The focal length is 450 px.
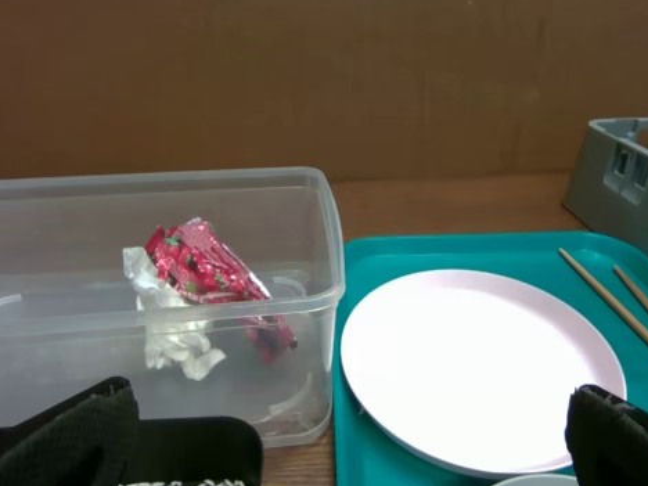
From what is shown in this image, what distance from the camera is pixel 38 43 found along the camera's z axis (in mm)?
530

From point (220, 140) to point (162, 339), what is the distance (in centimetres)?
40.8

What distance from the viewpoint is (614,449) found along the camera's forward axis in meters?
0.076

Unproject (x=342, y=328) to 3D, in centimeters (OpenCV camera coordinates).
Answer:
(1.5, 6.6, 34.9)

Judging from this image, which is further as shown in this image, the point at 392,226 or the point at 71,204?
the point at 392,226

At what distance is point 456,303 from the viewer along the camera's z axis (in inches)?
14.29

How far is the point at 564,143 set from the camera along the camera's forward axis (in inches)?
24.05

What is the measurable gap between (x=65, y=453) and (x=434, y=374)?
10.36 inches

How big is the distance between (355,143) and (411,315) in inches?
12.27

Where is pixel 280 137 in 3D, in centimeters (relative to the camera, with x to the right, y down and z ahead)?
(-5.6, -13.7, 59.2)

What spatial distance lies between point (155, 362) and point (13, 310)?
223 mm

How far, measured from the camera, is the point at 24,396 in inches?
9.78

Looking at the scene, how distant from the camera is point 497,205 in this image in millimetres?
543

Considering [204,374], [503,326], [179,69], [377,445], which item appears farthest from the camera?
[179,69]

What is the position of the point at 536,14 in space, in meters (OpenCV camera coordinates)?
(0.258, -0.278, 0.525)

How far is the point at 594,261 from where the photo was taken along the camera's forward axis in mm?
424

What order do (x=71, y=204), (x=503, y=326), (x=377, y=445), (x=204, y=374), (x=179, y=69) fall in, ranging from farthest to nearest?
(x=179, y=69), (x=71, y=204), (x=503, y=326), (x=377, y=445), (x=204, y=374)

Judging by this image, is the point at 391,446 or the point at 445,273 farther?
the point at 445,273

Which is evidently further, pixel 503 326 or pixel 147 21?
pixel 147 21

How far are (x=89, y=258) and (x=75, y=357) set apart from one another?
0.188 metres

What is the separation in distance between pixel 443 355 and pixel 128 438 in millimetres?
260

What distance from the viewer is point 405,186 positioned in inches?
23.57

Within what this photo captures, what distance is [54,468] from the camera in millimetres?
73
